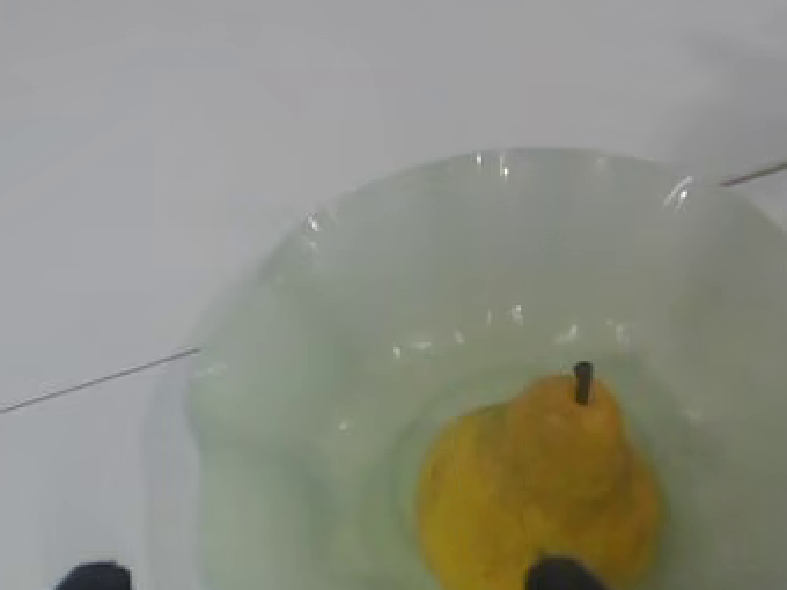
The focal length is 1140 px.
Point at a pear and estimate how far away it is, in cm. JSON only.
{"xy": [542, 493], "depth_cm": 32.4}
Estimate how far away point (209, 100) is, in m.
0.559
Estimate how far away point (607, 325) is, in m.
0.426
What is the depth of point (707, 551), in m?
0.366
